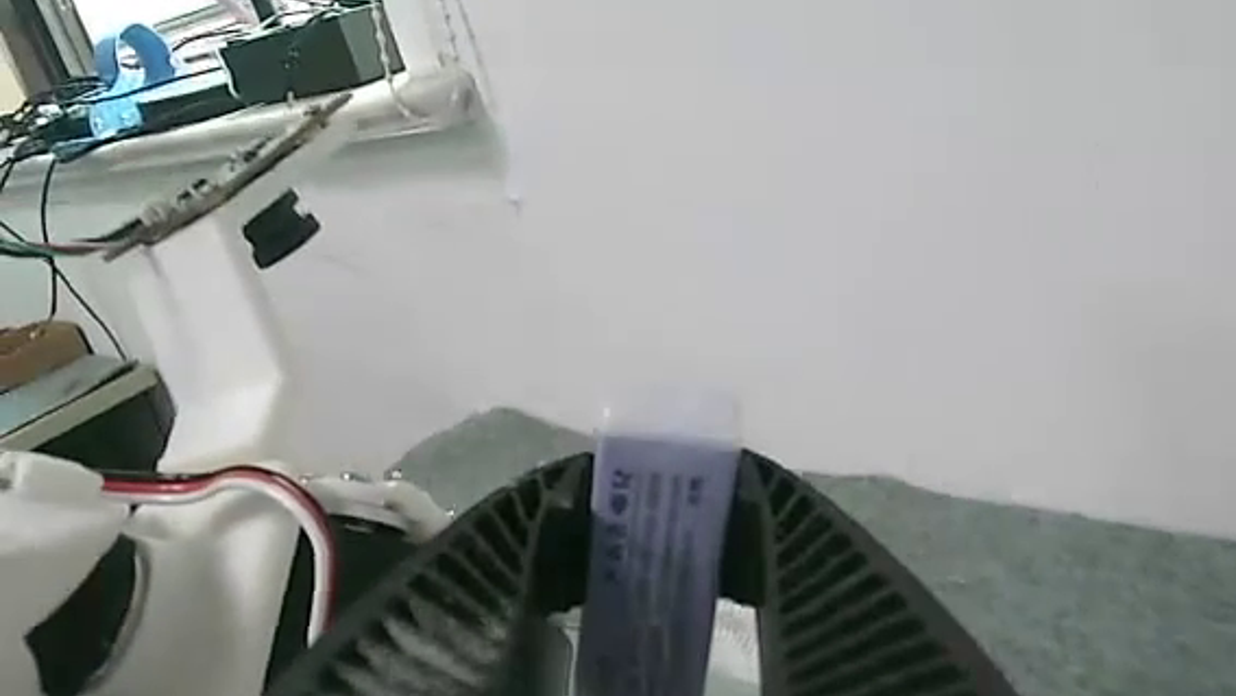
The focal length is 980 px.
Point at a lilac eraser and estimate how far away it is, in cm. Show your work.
Position in the image: (641, 612)
Opposite edges: (586, 591), (717, 603)
Size in pixels = √((717 − 586)² + (603 − 591)²) = 132 px
Real size ≈ 1.6 cm
Depth = focal length × real size ÷ size in pixels = 980 × 1.6 ÷ 132 = 11.9 cm
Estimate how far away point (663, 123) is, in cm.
60.8
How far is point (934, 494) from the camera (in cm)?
56.1
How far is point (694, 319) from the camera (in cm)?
66.5
